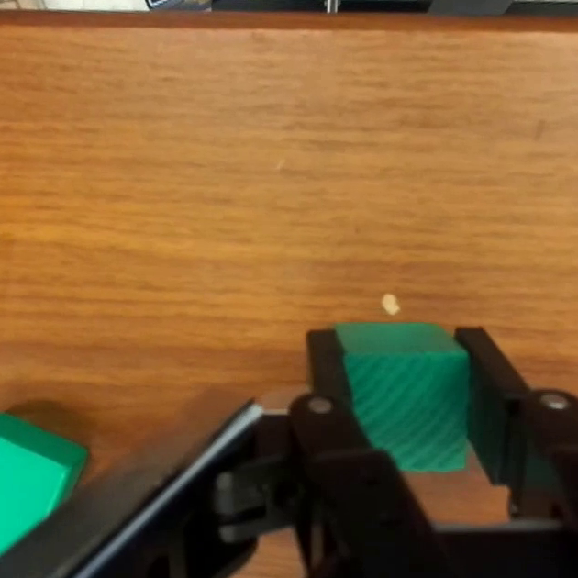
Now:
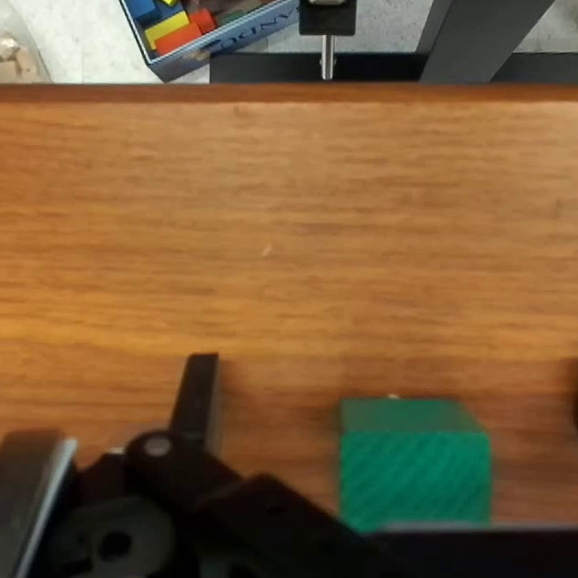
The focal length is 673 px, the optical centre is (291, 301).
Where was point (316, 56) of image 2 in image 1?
[319, 0]
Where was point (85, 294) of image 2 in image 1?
[117, 202]
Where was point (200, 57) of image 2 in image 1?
[202, 0]
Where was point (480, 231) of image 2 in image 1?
[470, 149]
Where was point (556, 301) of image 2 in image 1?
[535, 212]
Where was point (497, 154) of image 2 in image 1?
[487, 79]
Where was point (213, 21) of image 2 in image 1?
out of view
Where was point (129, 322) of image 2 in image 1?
[156, 228]
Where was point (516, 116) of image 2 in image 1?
[505, 45]
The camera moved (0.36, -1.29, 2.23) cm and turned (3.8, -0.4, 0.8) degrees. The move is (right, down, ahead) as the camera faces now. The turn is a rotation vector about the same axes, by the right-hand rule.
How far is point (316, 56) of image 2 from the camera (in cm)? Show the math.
Match in image 1: (319, 0)
Lens distortion: small
Corrected for the turn = (319, 0) rotated by (-3.8, 0.4, -0.8) degrees = (319, 52)
Shift in y = 52 - 56 = -4 px, too small to triangulate
Depth by eye ≈ 85.4 cm
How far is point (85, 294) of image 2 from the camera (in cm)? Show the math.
Match in image 1: (117, 202)
Lens distortion: small
Corrected for the turn = (117, 202) rotated by (-3.8, 0.4, -0.8) degrees = (122, 250)
Shift in y = 250 - 294 = -44 px
Pixels from centre = 250 - 301 = -51 px
Depth = (focal length * move down - pixels from centre * move ahead) / shift = (673 * (-1.29) - (-51) * 2.23) / (-44) = (-868.17 - (-113.73)) / (-44) = -754.44 / (-44) = 17.1 cm
